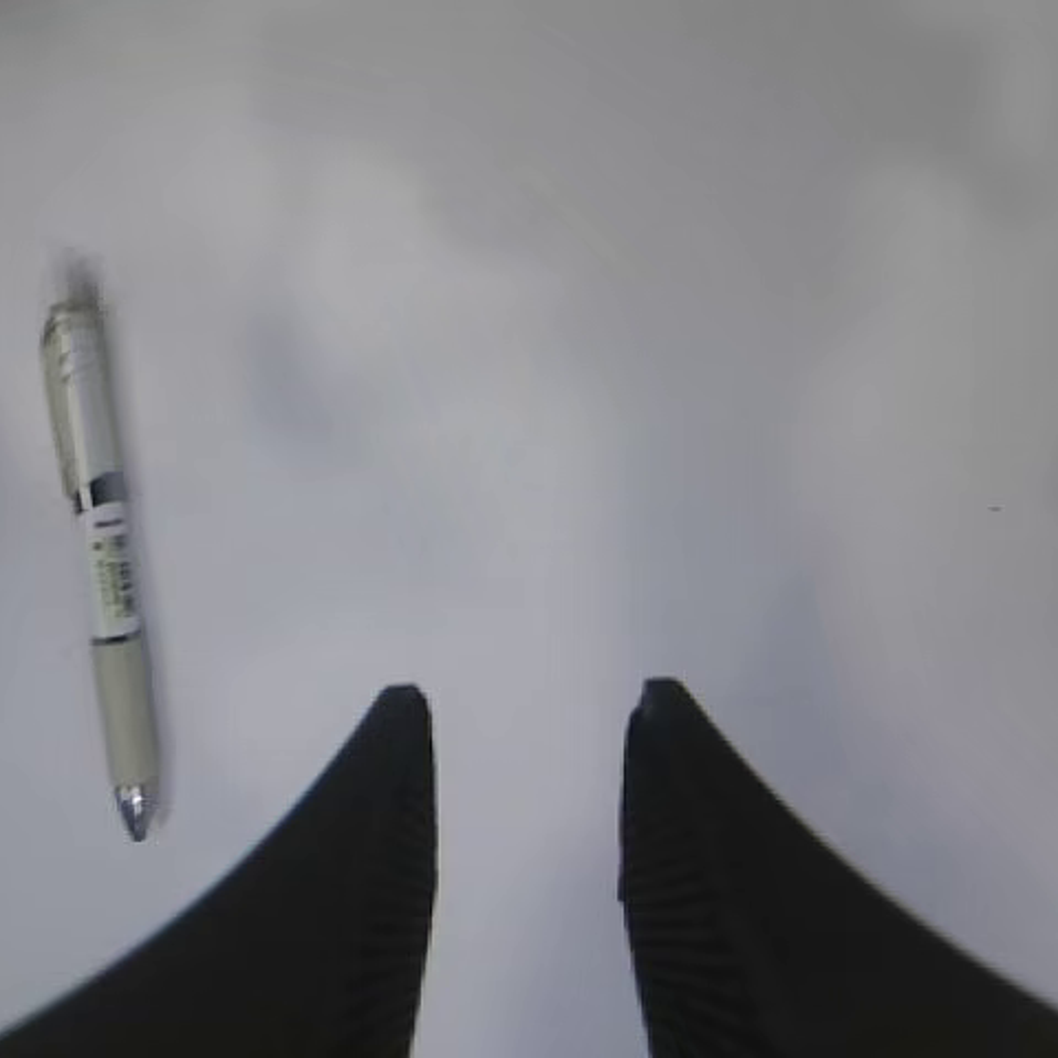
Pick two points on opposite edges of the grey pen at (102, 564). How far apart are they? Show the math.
Actual size ≈ 14.6 cm
Opposite edges: (65, 279), (138, 841)
Size in pixels = √((138 - 65)² + (841 - 279)²) = 567 px
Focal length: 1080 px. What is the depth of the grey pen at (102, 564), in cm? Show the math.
Distance from the camera = focal length · actual size / size in pixels = 1080 · 14.6 / 567 = 27.8 cm
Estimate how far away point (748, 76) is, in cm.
24.5
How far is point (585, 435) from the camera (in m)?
0.259
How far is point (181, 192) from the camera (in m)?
0.268
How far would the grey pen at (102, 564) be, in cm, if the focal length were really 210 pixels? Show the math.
Distance from the camera = focal length · actual size / size in pixels = 210 · 14.6 / 567 = 5.4 cm
